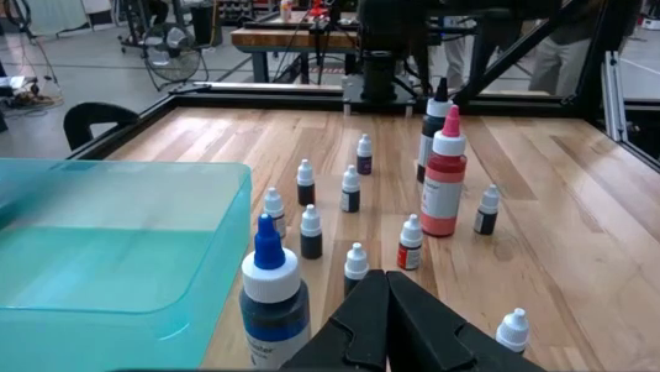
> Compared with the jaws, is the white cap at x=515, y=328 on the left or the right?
right
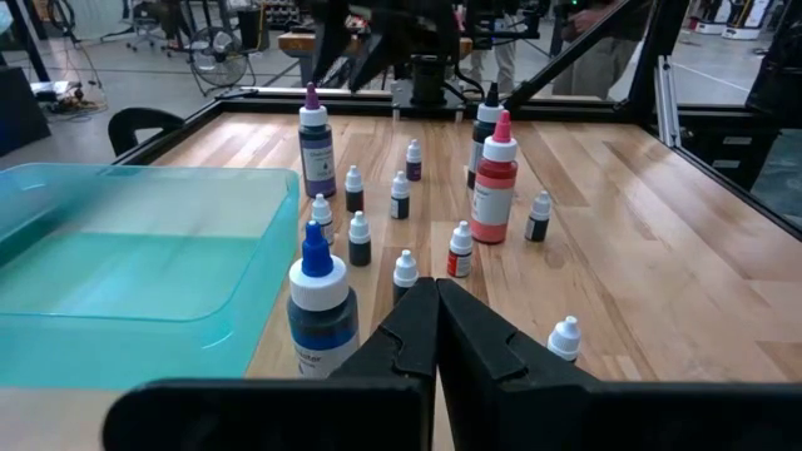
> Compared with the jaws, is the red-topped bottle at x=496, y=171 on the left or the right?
right
